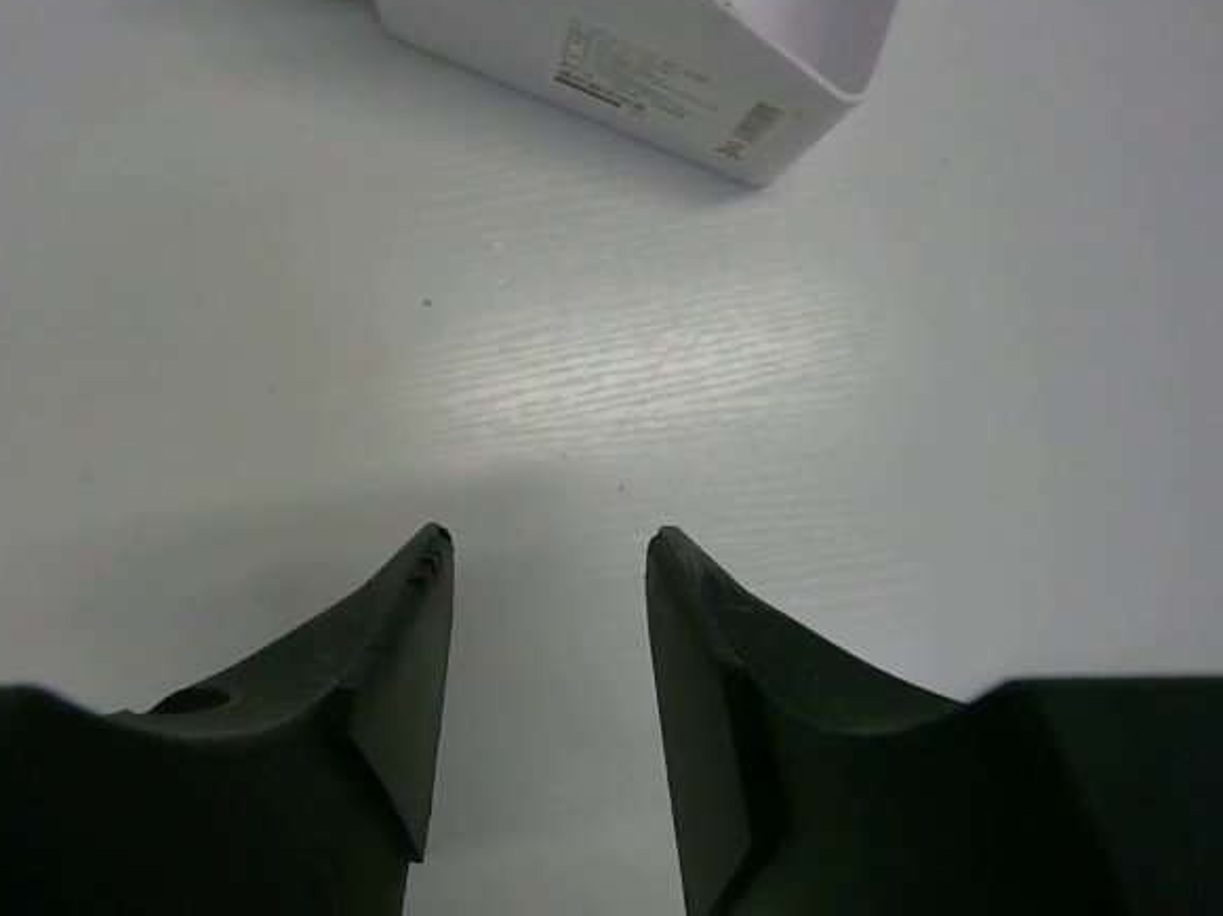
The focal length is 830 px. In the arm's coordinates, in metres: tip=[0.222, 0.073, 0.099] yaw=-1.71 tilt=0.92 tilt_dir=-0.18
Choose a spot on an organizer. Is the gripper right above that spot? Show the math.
Organizer: pixel (613, 22)
Going straight down, the gripper lands at: (534, 517)
Offset right in the image ~ 0.020 m
Offset up in the image ~ 0.126 m
Image right, in the arm's axes = (cos(yaw), sin(yaw)) = (cos(-1.71), sin(-1.71)) = (-0.139, -0.990)
Image up, in the arm's axes = (-sin(yaw), cos(yaw)) = (0.990, -0.139)
Move = offset right * image right + offset up * image up = 0.020 * (-0.139, -0.990) + 0.126 * (0.990, -0.139) = (0.122, -0.037) m
Target = tip + move = (0.222, 0.073) + (0.122, -0.037) = (0.344, 0.036) m
Distance to move = sqrt(0.122**2 + (-0.037)**2) = 0.127 m
Lined up (within 0.02 m)? 0.127 >= 0.02, so no
